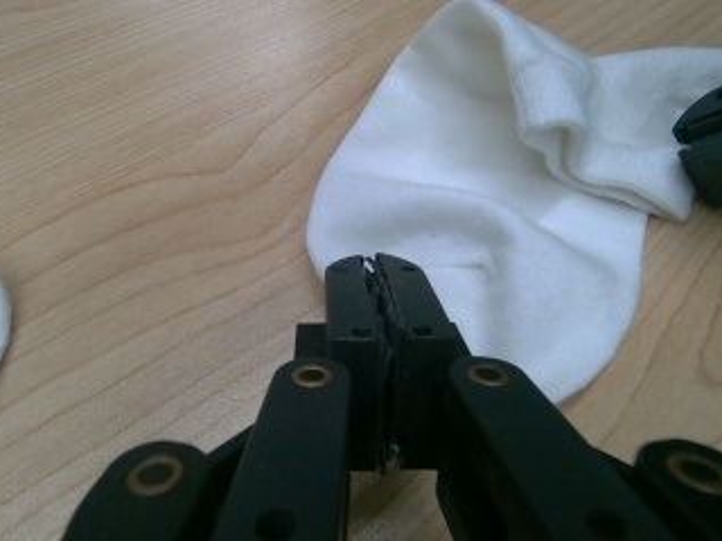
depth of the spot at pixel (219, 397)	10.1 centimetres
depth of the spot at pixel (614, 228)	12.7 centimetres
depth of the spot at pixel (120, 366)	10.3 centimetres
